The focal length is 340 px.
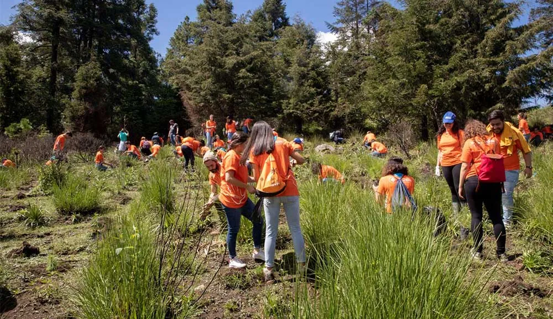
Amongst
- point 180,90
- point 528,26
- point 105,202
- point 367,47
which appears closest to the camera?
point 105,202

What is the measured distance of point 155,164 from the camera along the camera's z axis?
5855mm

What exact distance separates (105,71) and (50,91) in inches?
148

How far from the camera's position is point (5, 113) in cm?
1781

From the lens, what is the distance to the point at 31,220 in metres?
5.51

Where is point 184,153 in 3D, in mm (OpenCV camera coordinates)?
(-2568, -154, 9516)

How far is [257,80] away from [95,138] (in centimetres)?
1047

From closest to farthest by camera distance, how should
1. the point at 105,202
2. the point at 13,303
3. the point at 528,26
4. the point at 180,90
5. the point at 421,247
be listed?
1. the point at 421,247
2. the point at 13,303
3. the point at 105,202
4. the point at 528,26
5. the point at 180,90

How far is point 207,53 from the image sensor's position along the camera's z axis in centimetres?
2264

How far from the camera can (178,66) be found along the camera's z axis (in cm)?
2814

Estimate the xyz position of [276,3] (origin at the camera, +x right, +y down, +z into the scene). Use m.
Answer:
(0.03, -17.17, 37.56)

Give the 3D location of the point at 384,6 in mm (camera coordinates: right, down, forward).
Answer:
(5699, -8116, 18078)

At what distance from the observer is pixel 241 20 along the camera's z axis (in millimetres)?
24500

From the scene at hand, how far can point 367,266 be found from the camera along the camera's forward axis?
1.98 metres

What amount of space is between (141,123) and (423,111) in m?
19.8

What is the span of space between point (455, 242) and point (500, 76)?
15861 mm

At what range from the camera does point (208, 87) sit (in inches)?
887

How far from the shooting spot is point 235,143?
3814 mm

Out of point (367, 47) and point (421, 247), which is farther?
point (367, 47)

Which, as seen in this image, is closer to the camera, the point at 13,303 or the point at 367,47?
the point at 13,303

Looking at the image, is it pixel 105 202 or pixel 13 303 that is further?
pixel 105 202

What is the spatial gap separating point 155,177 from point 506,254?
481 centimetres

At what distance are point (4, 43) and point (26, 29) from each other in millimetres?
1824
